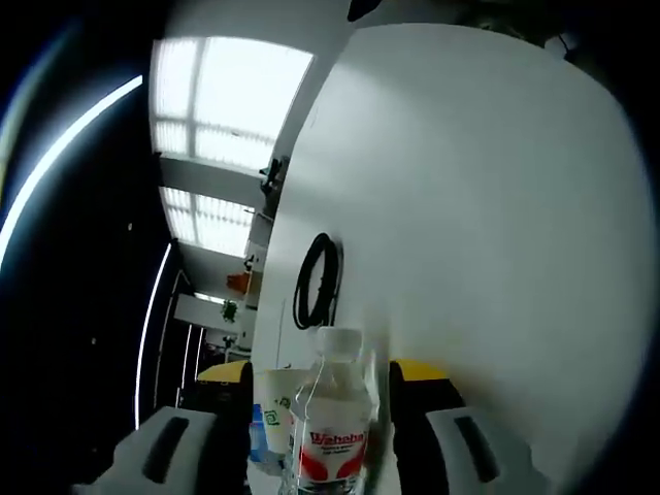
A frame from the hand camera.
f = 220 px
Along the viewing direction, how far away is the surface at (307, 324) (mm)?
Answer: It's 277 mm away.
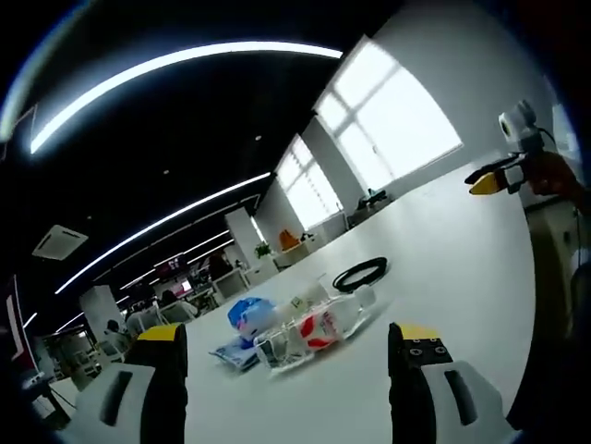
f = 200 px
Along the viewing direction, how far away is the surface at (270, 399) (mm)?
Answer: It's 169 mm away.
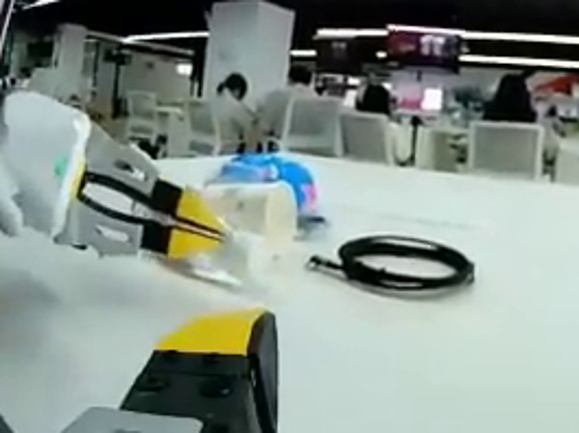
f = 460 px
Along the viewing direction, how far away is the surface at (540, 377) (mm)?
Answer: It's 242 mm away.
